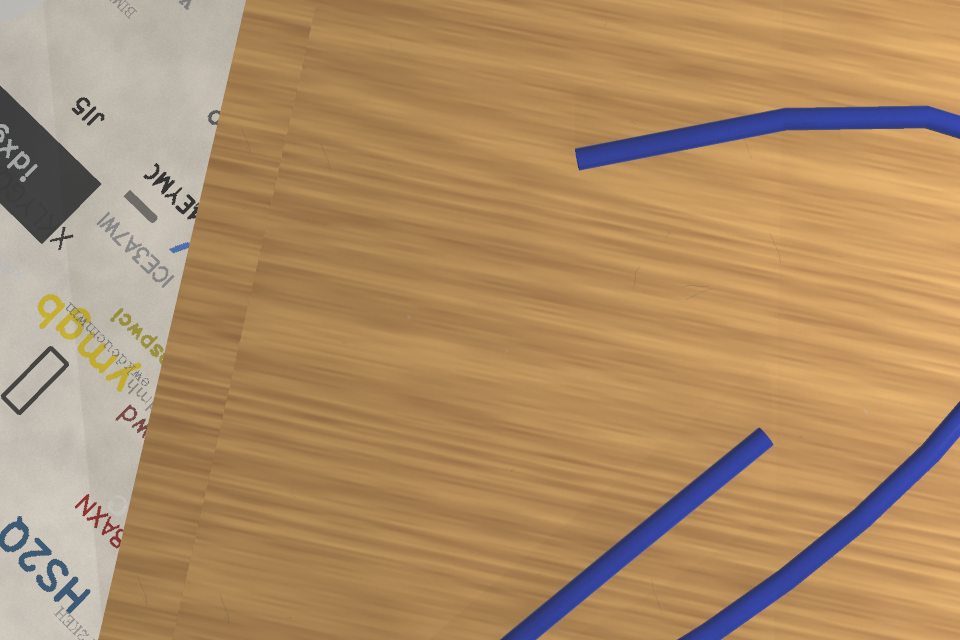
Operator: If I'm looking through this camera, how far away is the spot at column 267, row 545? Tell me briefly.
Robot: Roughly 377 millimetres from the viewpoint.
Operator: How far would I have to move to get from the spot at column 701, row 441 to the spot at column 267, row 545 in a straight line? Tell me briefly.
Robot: ~98 millimetres
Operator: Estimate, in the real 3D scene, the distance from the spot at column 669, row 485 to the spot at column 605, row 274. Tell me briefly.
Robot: It's about 49 millimetres.
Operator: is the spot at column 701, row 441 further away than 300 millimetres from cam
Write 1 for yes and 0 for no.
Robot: 1
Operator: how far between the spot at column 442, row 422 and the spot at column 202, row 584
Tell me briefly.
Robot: It comes to 63 millimetres.
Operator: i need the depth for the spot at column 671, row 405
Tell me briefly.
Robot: It's about 378 millimetres away.
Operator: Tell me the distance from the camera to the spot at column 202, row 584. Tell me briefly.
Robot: 377 millimetres.
